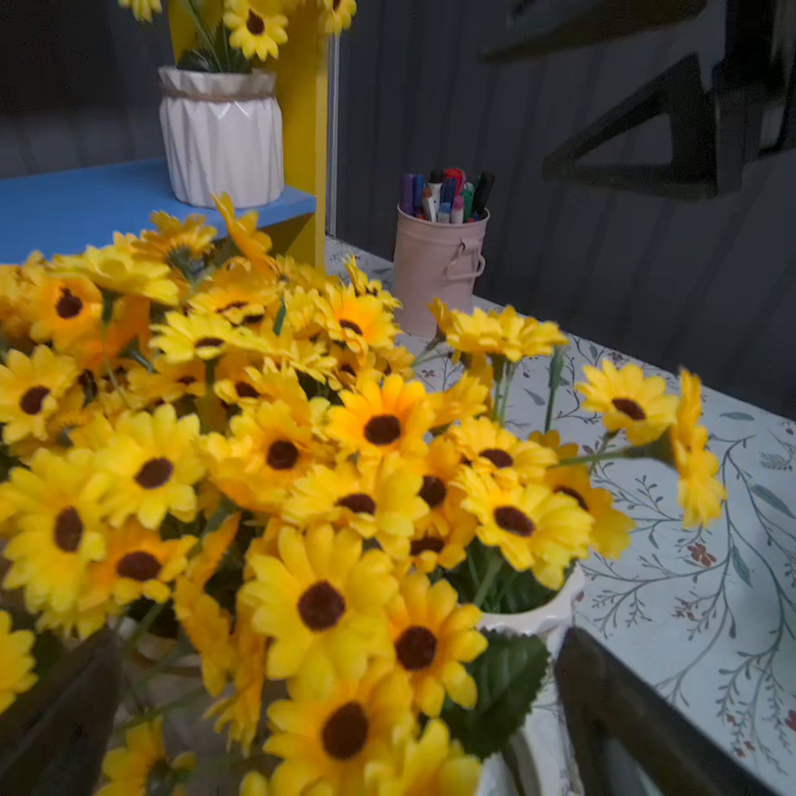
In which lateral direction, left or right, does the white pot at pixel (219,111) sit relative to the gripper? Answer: Left
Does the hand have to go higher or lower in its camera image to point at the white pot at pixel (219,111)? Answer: Up
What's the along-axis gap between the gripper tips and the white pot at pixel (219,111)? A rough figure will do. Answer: Approximately 12 inches
